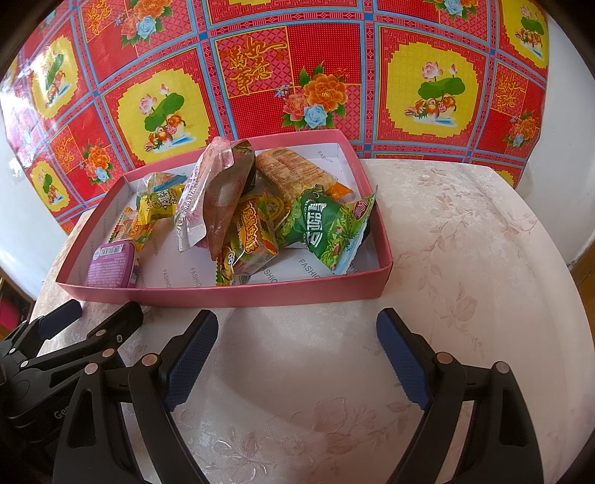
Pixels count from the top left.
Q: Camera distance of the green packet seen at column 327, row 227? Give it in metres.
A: 0.117 metres
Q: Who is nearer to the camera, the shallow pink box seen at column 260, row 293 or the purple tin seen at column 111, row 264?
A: The shallow pink box
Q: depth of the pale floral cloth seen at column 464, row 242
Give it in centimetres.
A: 14.2 centimetres
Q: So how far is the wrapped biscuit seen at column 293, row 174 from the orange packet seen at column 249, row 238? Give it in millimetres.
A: 80 millimetres
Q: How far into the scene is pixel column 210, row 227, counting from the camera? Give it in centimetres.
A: 11.7 centimetres
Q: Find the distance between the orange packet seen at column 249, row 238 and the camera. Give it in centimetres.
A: 12.2 centimetres
